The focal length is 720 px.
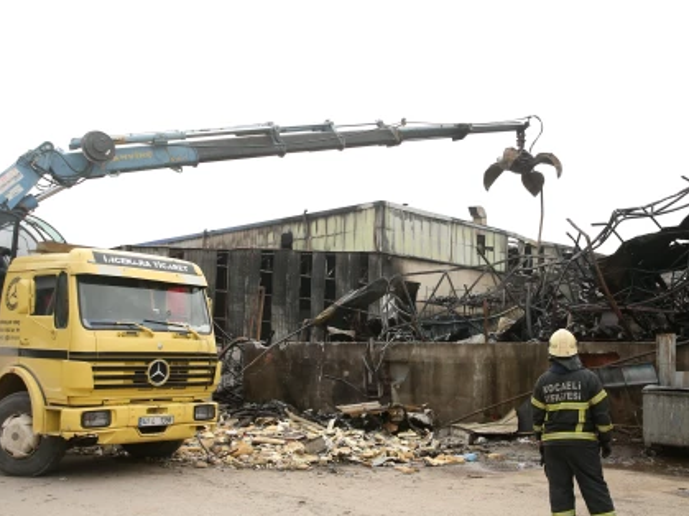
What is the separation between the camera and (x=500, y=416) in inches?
490

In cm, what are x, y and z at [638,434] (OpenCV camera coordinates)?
(460, 276, 1090)

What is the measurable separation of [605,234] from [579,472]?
811 cm

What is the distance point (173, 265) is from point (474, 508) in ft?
16.9

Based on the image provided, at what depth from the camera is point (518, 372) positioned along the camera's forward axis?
1233cm

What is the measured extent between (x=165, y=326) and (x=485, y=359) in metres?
5.93

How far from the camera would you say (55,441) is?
8.80 metres

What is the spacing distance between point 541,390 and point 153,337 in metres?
5.12

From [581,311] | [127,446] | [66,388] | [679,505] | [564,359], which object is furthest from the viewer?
[581,311]

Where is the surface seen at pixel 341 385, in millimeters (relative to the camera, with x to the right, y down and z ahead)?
(-57, 2565, 14441)

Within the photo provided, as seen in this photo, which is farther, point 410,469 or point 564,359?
point 410,469

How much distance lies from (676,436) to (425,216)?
16.9 metres

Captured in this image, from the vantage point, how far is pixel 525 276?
595 inches

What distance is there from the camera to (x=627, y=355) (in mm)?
11297

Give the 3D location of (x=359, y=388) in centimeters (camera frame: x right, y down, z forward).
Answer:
(30, 259, 1419)

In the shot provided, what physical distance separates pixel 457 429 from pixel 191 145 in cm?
698

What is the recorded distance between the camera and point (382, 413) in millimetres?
12666

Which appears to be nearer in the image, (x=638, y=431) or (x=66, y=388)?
(x=66, y=388)

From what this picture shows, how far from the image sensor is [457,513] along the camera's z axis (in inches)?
272

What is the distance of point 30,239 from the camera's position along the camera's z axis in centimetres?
1135

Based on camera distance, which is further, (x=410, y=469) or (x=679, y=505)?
(x=410, y=469)

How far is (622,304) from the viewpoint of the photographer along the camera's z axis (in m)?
12.7

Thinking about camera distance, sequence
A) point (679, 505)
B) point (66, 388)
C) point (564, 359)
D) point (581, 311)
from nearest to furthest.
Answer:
point (564, 359) < point (679, 505) < point (66, 388) < point (581, 311)
